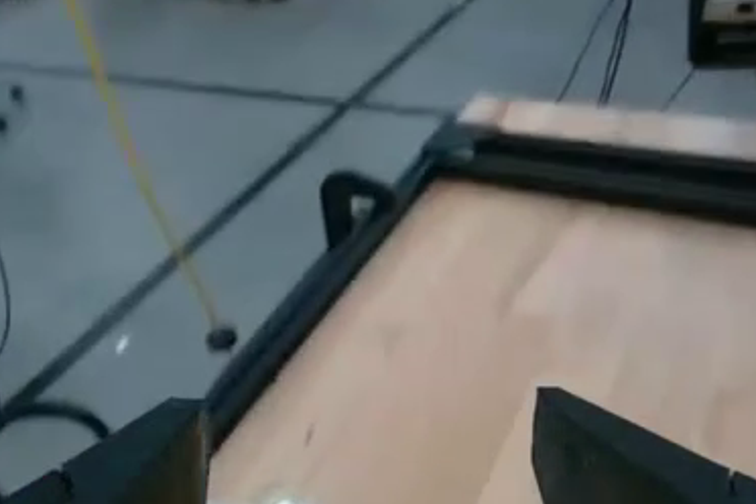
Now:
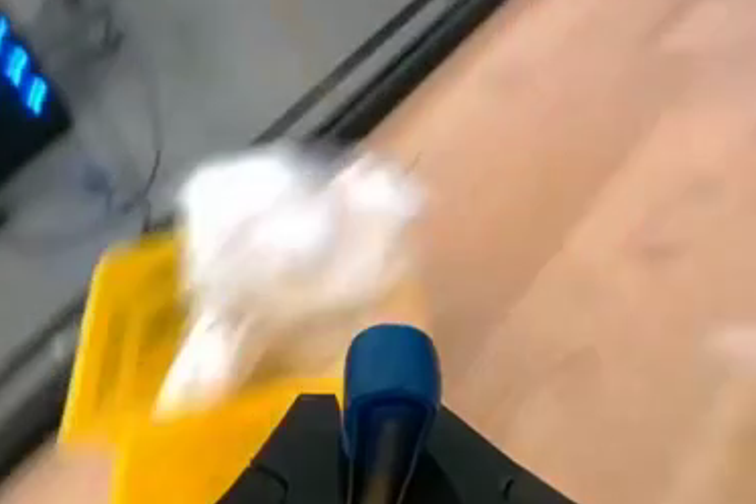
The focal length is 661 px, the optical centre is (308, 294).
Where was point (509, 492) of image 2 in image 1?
on the gripper
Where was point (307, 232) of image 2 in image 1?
out of view
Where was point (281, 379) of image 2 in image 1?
out of view
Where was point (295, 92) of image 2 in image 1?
[153, 258]
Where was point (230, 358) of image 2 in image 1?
out of view
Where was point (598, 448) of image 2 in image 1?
out of view
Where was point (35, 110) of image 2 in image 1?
out of view
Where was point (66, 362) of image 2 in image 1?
out of view
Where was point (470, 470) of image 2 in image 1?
on the gripper
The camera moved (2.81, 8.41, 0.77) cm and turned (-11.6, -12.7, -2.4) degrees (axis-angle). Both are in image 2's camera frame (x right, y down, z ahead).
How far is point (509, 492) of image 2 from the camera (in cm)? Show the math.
In image 1: it moves with the camera, so can't triangulate
Depth ≈ 7.0 cm
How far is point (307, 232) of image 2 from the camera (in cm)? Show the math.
In image 1: out of view, so can't triangulate
Depth ≈ 24.7 cm
